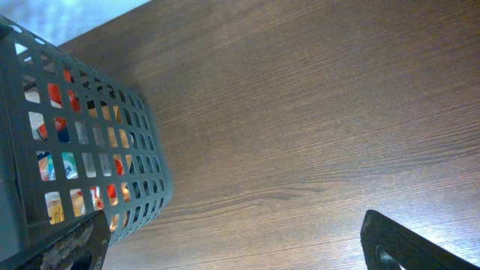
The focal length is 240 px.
do i go right to grab the container at (75, 135)?
A. No
B. Yes
A

What's the distance to the container at (75, 135) from the camera position?
A. 239 mm
B. 1122 mm
C. 518 mm
A

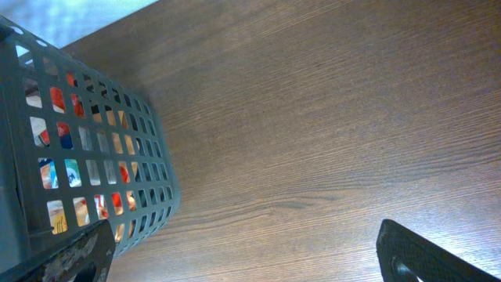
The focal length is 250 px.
do i go right to grab the container at (149, 157)?
A. Yes
B. No
B

What's the distance to the container at (149, 157) from the camera position?
A. 682 mm
B. 361 mm
B

